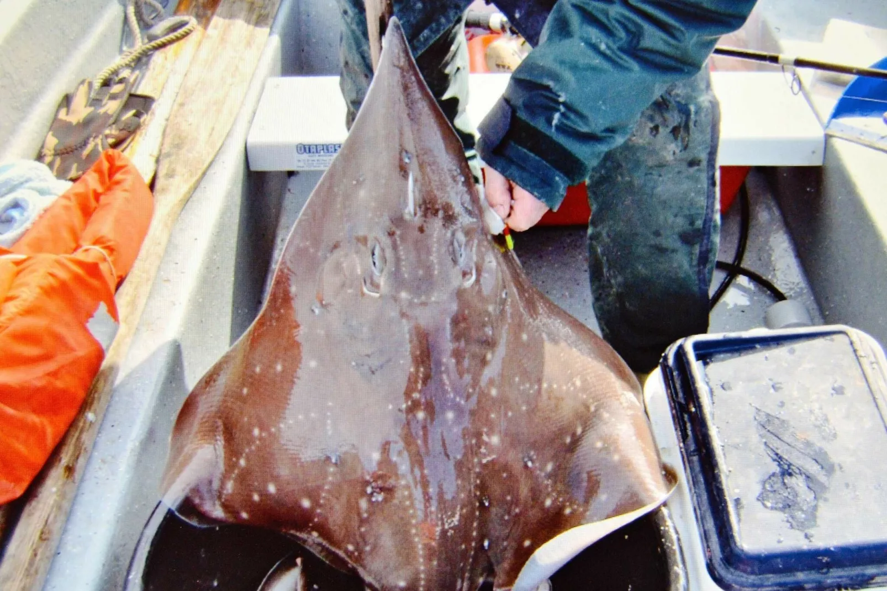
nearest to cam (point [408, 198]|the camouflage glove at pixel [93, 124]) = point [408, 198]
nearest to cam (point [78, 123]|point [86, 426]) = point [86, 426]
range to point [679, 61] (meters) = 0.782
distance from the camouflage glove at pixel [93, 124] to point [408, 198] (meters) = 0.714
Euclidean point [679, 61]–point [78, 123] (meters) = 0.930
